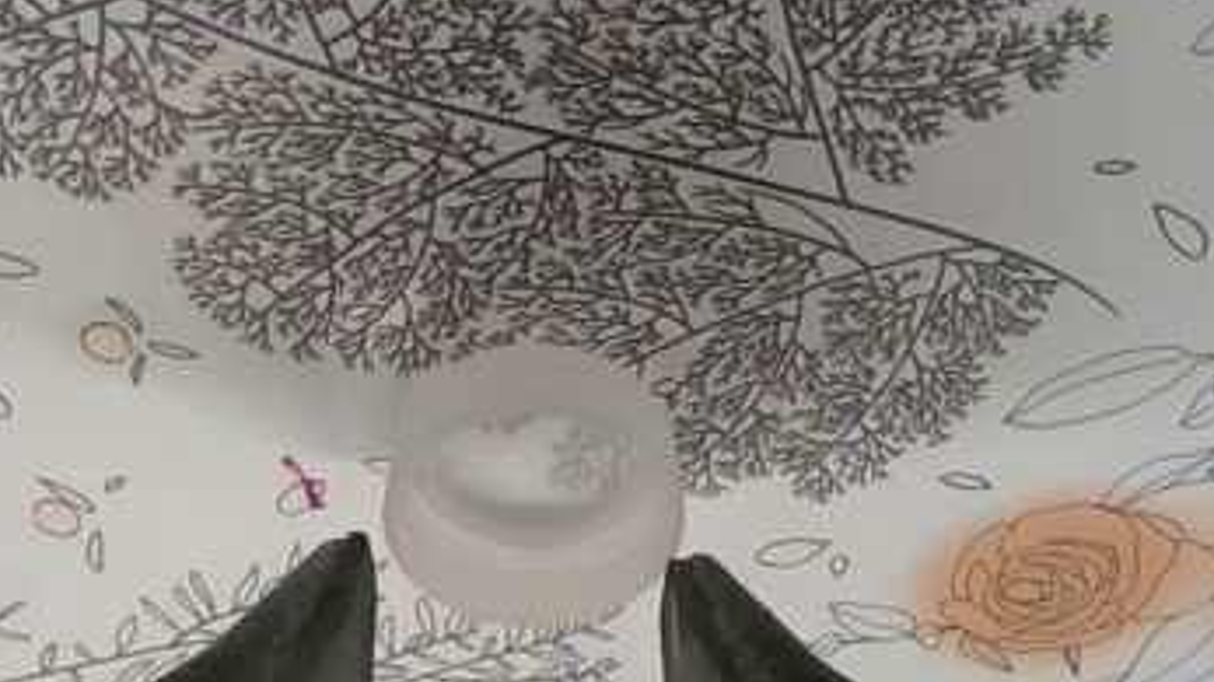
To pick up the small white bottle cap at (537, 512), how wide is it across?
a: 0.060 meters
b: 0.033 meters
b: 0.033 meters
